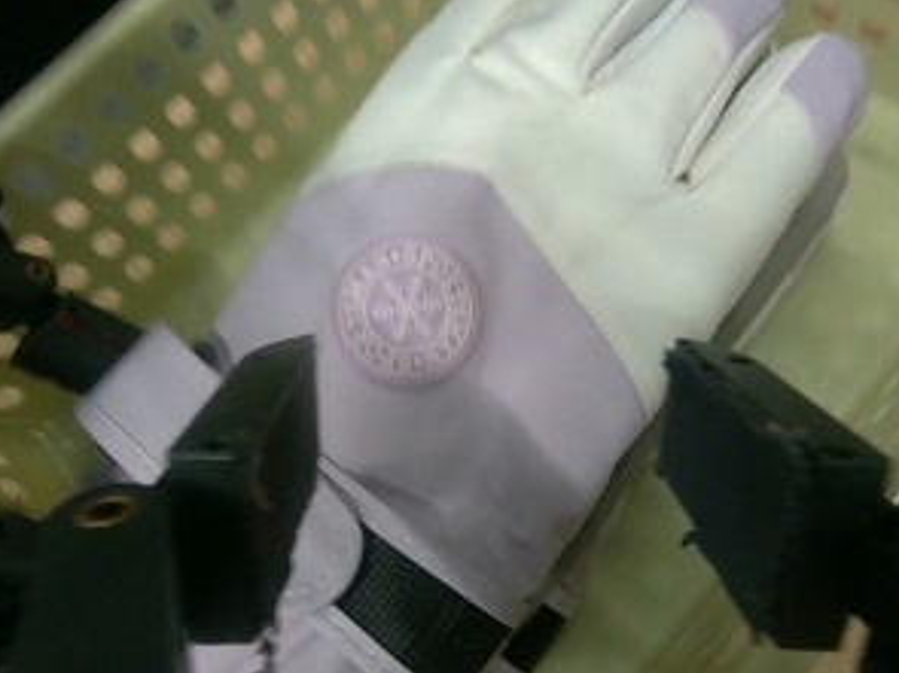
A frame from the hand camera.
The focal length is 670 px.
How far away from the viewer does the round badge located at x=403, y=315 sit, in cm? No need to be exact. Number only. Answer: 12
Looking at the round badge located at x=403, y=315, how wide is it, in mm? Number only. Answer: 25
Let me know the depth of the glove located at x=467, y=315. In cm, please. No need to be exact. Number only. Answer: 11
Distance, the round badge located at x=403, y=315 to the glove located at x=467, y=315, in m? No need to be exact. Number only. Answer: 0.01
